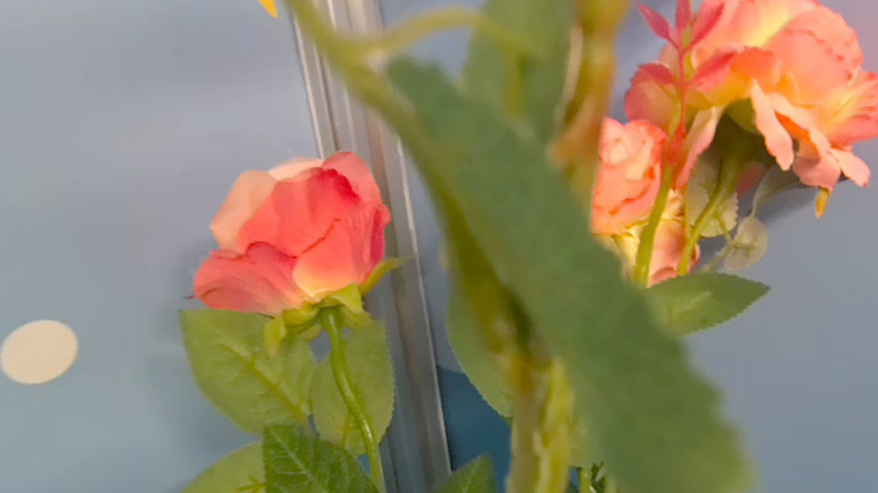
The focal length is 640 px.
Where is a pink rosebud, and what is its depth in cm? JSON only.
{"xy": [301, 217], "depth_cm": 24.7}
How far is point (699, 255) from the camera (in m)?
0.224
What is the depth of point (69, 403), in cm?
27.7
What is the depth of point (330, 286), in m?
0.256
